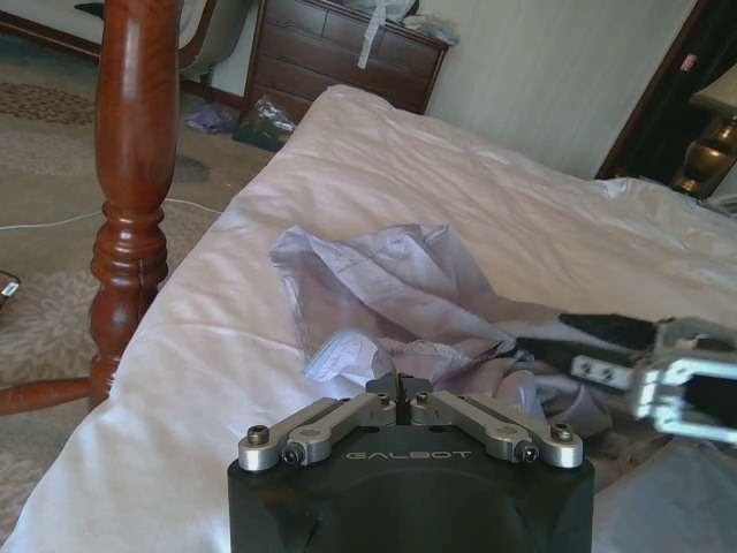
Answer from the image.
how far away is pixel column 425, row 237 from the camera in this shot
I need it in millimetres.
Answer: 467 mm.
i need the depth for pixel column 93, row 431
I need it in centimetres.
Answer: 24.1 cm.
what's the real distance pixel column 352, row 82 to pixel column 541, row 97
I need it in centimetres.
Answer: 150.7 cm.
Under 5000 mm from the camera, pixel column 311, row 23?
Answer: Yes.
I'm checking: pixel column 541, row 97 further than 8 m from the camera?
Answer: No.
